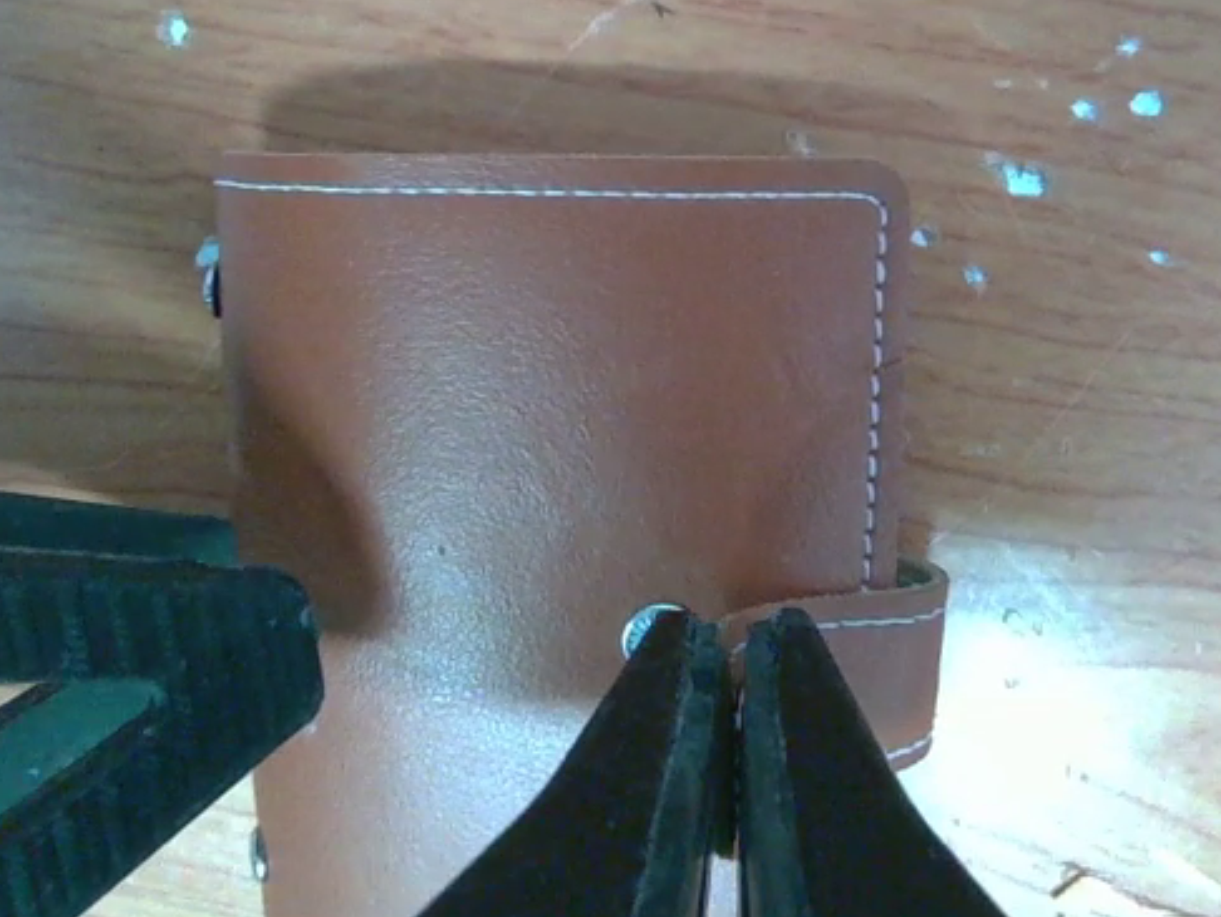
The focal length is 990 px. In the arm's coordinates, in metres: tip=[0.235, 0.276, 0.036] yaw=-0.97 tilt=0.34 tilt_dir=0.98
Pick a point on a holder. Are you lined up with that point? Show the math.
Holder: at (551, 398)
Spot straight below the gripper: (753, 604)
Error right in the image ≈ -0.021 m
Error up in the image ≈ 0.023 m
Image right, in the arm's axes = (cos(yaw), sin(yaw)) = (cos(-0.97), sin(-0.97)) = (0.565, -0.825)
Image up, in the arm's axes = (-sin(yaw), cos(yaw)) = (0.825, 0.565)
Move = error right × image right + error up × image up = -0.021 × (0.565, -0.825) + 0.023 × (0.825, 0.565) = (0.007, 0.030) m
Goal = tip + move = (0.235, 0.276) + (0.007, 0.030) = (0.242, 0.306) m
Length of the move = √(0.007² + 0.030²) = 0.031 m
Lined up (within 0.02 m)? 0.031 ≥ 0.02, so no
